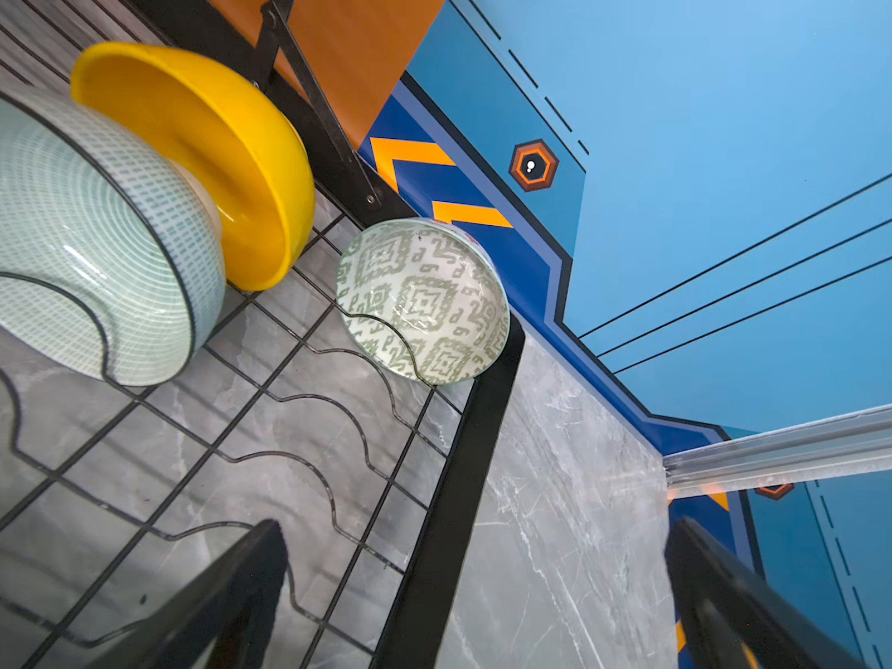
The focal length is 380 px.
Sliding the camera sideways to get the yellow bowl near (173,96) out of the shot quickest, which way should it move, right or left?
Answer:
right
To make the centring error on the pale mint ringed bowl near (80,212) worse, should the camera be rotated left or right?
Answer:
right
